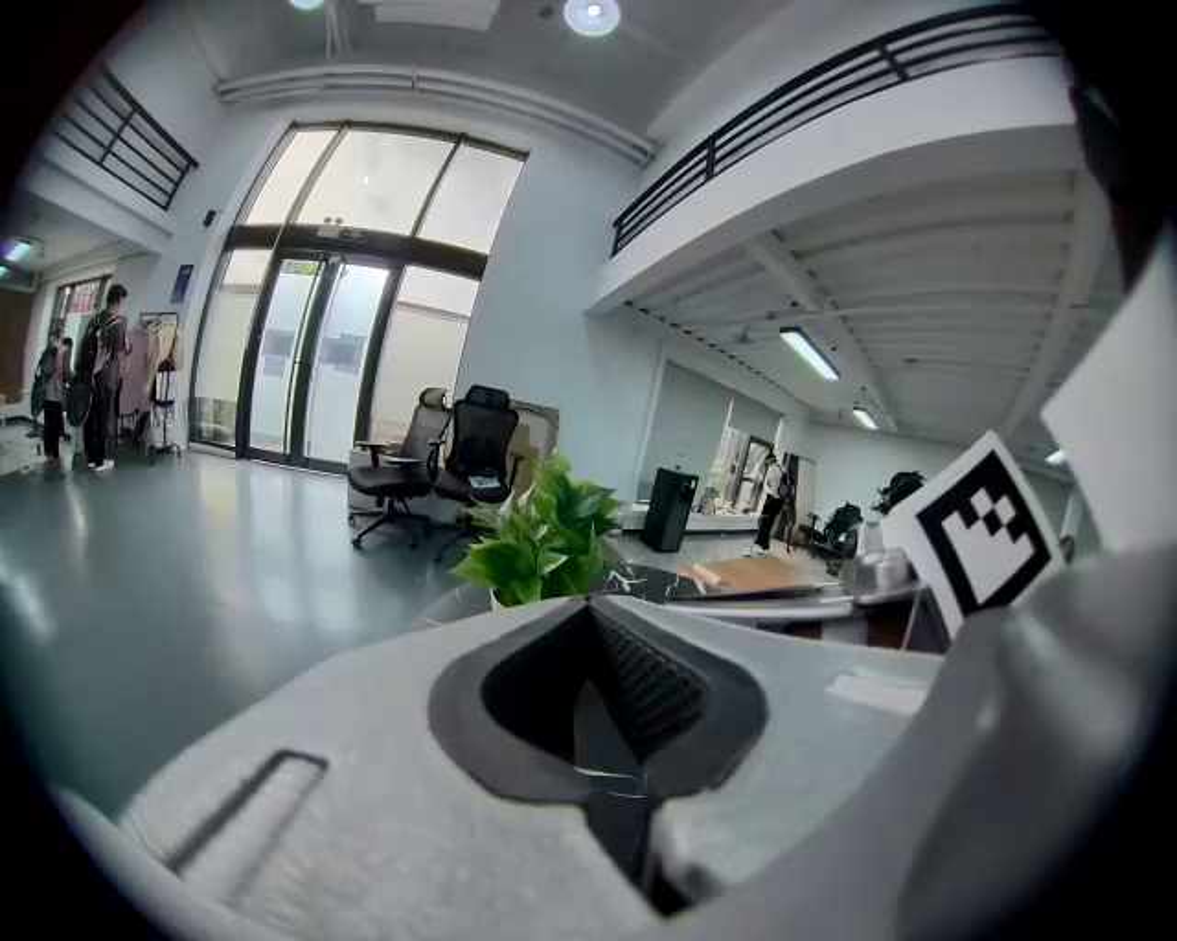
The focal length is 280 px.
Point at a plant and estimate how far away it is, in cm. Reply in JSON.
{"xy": [541, 550], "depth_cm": 36.0}
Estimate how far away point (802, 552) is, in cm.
446.9
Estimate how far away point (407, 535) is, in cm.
190.7
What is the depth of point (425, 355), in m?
2.661
